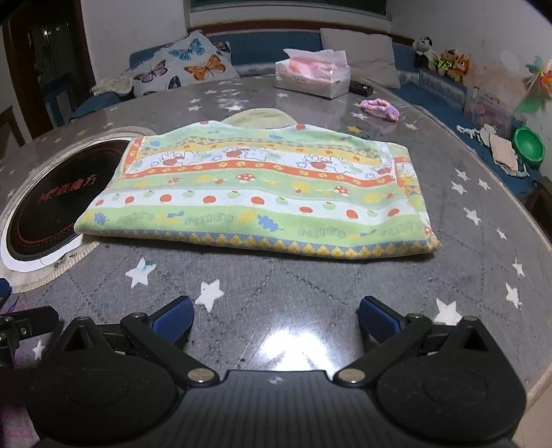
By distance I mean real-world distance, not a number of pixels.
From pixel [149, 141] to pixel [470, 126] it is 171 centimeters.
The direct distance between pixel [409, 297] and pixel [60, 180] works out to 45 centimeters.
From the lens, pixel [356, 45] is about 139 centimeters away.
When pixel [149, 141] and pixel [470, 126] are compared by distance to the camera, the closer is pixel [149, 141].
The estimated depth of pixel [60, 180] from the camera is 27 centimeters.
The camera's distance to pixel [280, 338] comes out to 14 centimeters.
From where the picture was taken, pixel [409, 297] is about 16 centimeters away.
